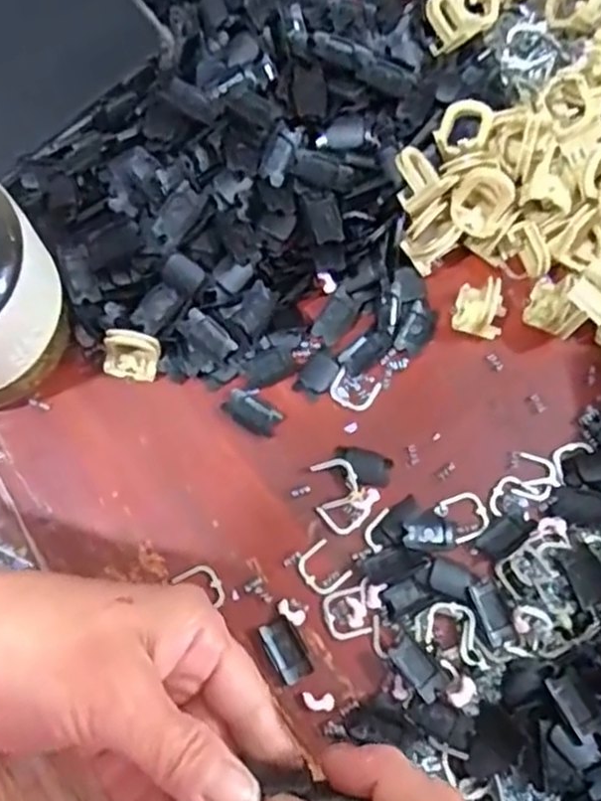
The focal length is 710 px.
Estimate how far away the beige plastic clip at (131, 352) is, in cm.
28.6
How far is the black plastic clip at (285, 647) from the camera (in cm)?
27.3
